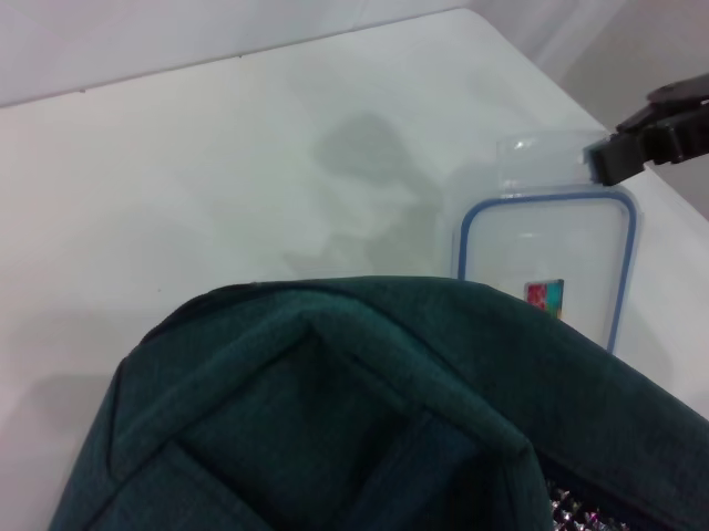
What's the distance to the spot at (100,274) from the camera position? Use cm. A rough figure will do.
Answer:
33 cm
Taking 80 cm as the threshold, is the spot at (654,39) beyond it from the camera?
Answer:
yes
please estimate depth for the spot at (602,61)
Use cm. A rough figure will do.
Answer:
158 cm
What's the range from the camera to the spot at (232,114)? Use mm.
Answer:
456 mm
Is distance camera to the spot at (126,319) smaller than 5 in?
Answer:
no
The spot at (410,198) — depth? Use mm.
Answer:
499 mm
